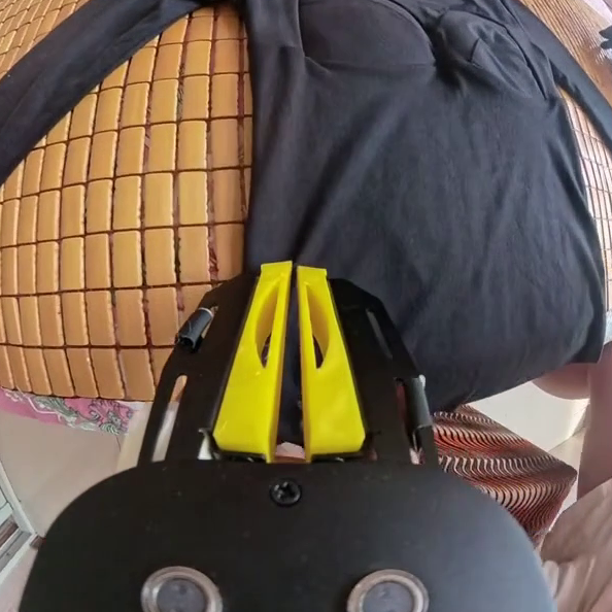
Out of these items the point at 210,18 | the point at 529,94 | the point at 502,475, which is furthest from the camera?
the point at 502,475

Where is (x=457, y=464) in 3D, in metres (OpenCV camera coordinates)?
(0.244, 0.263, 0.403)

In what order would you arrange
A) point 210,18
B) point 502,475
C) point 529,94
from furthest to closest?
1. point 502,475
2. point 529,94
3. point 210,18

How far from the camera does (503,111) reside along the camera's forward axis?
9.37 inches

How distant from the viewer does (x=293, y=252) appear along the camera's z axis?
8.68 inches

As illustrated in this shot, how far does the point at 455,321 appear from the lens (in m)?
0.249

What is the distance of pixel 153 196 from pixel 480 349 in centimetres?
33.1

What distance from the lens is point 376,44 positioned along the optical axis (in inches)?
7.85

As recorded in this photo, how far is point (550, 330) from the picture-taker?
0.919ft

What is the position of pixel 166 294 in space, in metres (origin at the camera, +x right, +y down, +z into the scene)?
(-0.109, -0.007, 0.211)

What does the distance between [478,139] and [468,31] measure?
14.5 centimetres

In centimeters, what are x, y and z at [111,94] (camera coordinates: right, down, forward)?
(-18.2, -18.9, 18.3)

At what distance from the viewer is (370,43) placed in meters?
0.198

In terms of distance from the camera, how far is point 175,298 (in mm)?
213

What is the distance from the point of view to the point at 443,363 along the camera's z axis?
255mm

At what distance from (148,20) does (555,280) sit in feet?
1.753

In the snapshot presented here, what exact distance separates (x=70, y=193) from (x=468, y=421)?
2.599 ft

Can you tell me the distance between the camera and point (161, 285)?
0.211 m

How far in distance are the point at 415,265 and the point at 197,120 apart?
227 millimetres

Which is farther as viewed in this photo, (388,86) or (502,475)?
(502,475)

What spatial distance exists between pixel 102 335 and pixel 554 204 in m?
0.503

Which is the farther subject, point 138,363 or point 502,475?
point 502,475
